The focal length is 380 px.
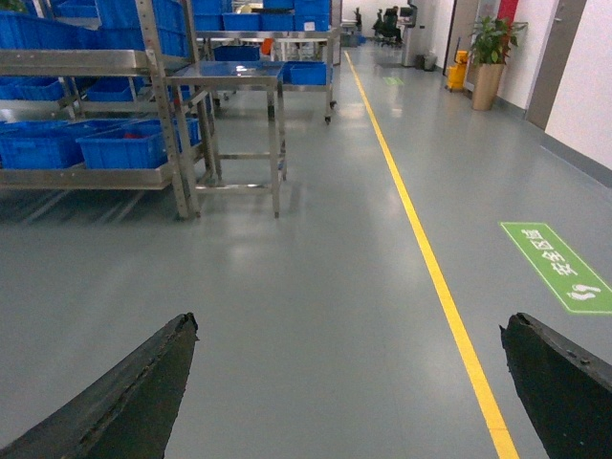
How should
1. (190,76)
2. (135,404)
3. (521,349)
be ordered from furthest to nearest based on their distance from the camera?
(190,76) → (521,349) → (135,404)

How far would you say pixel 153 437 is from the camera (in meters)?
0.08

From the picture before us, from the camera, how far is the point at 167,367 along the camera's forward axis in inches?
3.27

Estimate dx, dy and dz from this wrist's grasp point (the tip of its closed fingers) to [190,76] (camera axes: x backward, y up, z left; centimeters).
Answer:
(-172.8, 78.9, 59.6)

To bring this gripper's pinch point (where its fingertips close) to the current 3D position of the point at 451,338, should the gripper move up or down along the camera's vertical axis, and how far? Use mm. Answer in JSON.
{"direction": "down", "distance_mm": 354}

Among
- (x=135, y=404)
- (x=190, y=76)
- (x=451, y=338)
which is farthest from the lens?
(x=190, y=76)

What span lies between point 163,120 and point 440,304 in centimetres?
155.7

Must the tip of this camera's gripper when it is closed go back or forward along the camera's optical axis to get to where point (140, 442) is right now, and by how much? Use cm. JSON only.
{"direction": "back", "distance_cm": 2.6}

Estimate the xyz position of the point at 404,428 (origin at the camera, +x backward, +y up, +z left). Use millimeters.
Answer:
(-1122, -563, -265)

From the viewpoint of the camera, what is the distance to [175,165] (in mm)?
2039

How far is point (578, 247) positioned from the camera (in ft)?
6.50

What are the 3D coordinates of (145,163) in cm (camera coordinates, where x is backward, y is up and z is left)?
(-191.2, 36.6, 83.8)

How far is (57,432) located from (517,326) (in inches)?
3.91

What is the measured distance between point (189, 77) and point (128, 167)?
1.777 feet

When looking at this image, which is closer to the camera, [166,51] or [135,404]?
[135,404]

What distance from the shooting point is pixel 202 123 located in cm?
252.0

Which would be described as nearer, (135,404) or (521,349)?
(135,404)

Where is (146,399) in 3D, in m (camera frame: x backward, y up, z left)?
(-0.076, -0.032, 0.033)

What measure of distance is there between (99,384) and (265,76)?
1.94 m

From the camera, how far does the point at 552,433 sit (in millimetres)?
84

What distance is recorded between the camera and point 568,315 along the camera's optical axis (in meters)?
1.54

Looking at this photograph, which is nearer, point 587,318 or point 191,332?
point 191,332

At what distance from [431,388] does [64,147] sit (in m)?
2.05

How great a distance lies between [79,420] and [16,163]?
7.986 ft

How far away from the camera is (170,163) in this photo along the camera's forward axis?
202.6 centimetres

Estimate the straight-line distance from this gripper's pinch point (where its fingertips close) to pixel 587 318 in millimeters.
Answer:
1811

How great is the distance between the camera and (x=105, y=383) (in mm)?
73
